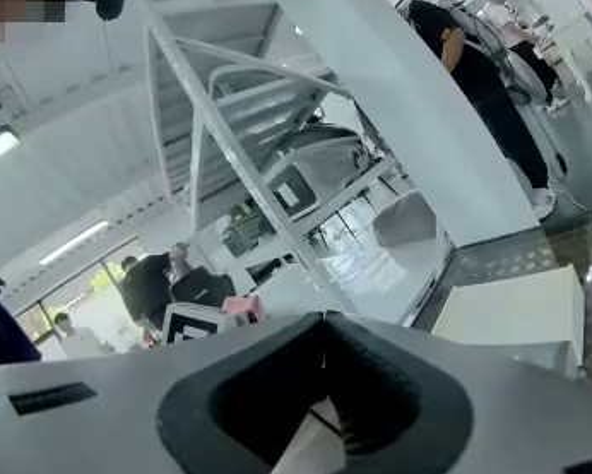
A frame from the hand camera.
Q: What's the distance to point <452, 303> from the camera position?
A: Somewhere near 446 mm.
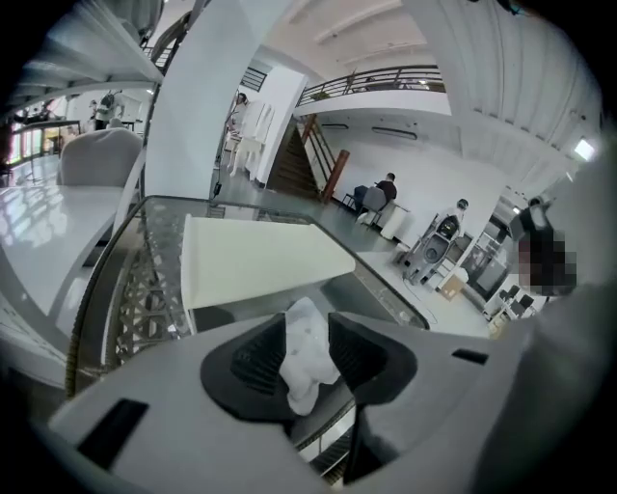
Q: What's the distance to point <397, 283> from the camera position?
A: Somewhere near 1920 mm.
